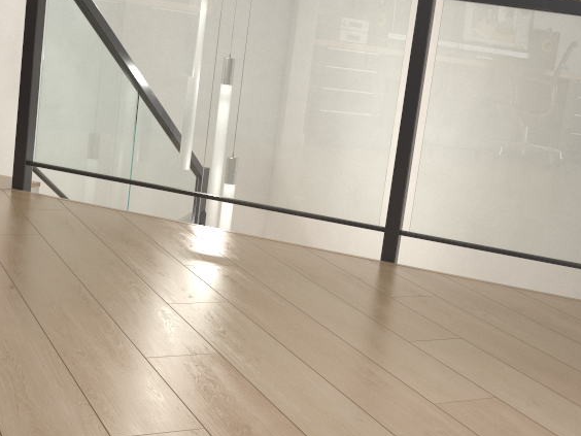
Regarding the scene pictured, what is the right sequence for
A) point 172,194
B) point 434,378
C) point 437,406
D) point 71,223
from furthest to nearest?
point 172,194 > point 71,223 > point 434,378 > point 437,406

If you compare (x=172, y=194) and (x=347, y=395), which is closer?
(x=347, y=395)

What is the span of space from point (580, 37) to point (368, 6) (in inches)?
29.3

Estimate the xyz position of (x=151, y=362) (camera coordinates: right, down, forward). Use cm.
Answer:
(-31, 32, 208)

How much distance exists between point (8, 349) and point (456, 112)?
175cm

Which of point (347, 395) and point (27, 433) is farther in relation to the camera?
point (347, 395)

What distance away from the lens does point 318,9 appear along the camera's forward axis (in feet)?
10.7

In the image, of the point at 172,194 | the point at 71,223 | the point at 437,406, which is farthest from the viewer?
the point at 172,194

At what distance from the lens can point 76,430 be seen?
1.72 m

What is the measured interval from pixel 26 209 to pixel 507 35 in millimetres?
1834

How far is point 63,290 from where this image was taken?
99.4 inches

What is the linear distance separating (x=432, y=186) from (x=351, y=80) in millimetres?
475

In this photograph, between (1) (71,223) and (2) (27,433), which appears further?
(1) (71,223)

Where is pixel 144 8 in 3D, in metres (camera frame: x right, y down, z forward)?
(-0.55, -0.79, 3.48)

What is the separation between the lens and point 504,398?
2107 millimetres

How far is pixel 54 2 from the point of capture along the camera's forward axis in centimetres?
360

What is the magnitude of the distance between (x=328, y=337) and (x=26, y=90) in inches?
74.5

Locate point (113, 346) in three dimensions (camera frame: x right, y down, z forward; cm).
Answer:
(-40, 30, 215)

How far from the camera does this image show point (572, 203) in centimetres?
308

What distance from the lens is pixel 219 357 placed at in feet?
7.10

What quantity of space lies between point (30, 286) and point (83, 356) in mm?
529

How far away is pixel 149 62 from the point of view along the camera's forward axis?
138 inches

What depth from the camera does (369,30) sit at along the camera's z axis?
3217 millimetres
